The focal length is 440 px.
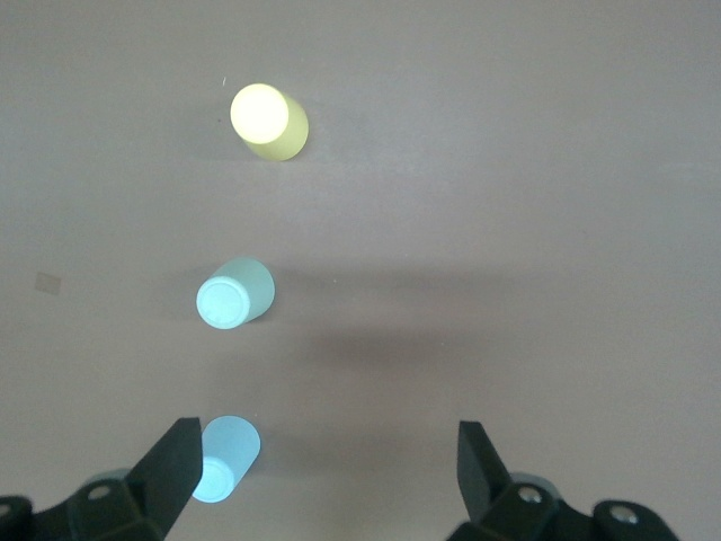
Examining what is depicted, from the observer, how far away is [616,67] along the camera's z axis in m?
0.49

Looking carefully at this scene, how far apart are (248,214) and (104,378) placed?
0.28m

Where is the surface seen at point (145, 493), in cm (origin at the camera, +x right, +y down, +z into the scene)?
(-5.7, 5.8, 11.3)

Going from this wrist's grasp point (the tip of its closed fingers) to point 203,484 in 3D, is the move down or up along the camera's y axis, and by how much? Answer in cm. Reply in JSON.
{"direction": "down", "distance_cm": 17.5}

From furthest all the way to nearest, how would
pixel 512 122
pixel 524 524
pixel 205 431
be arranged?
pixel 205 431, pixel 512 122, pixel 524 524

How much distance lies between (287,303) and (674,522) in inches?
23.09

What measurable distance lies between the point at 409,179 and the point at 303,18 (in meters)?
0.21

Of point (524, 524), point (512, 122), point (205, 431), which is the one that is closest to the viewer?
point (524, 524)

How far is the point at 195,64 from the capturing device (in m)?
0.49

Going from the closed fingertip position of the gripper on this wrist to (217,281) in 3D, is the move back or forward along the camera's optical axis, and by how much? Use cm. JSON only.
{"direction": "forward", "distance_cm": 27.8}

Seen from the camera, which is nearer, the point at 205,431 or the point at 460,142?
the point at 460,142

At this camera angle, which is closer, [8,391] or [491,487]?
[491,487]

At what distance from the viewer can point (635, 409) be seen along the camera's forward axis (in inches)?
21.76

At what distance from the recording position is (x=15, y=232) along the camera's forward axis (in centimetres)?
52.3

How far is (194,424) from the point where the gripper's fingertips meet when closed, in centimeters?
5.0

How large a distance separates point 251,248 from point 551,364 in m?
0.40

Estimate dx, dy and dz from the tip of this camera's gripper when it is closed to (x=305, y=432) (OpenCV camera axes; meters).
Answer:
(-0.063, 0.146, 0.396)

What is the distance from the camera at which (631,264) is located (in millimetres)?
525

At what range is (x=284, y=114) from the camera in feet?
1.39

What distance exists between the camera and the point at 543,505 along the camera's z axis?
0.10 m

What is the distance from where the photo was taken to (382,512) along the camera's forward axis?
57.7 cm

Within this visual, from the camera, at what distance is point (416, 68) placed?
19.39 inches

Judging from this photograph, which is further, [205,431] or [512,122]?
[205,431]

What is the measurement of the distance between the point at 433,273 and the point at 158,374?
1.207ft

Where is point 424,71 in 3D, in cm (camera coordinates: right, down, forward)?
(6.9, -22.8, 49.3)

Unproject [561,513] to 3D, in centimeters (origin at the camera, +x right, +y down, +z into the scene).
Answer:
(4.7, 5.7, 10.2)
